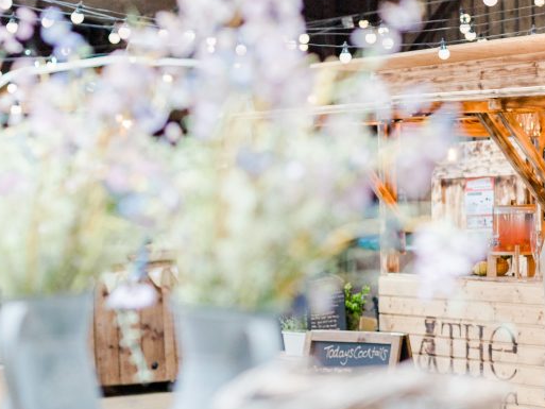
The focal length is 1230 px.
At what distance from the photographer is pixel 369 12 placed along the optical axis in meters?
13.0

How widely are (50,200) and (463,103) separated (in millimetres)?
4739

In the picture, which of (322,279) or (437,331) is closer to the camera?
(322,279)

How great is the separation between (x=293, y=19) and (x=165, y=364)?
735 centimetres

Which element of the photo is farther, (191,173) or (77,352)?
(77,352)

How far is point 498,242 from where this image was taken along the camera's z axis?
988 cm

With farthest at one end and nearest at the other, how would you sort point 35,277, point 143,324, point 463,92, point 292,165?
point 143,324 → point 463,92 → point 35,277 → point 292,165

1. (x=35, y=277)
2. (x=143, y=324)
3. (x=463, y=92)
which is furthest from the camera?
(x=143, y=324)

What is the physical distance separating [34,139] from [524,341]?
14.3 ft

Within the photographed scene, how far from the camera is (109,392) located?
9045mm

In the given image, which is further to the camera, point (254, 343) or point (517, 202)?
point (517, 202)

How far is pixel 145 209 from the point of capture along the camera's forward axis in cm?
176

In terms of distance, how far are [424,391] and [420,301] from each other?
5.38 metres

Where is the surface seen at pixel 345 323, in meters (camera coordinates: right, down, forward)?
(0.53, 0.86, 8.91)

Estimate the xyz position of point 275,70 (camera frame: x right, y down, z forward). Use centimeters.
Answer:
(0, -18, 165)

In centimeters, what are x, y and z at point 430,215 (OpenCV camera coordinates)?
(152, 10, 1173)

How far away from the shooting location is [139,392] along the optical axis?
9.54 m

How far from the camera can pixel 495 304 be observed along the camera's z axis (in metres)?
6.26

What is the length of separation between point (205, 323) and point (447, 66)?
517cm

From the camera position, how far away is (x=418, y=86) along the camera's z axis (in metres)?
6.75

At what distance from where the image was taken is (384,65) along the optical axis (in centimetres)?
681

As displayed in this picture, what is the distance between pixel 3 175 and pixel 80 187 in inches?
4.8

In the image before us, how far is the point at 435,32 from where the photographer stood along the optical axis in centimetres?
1318
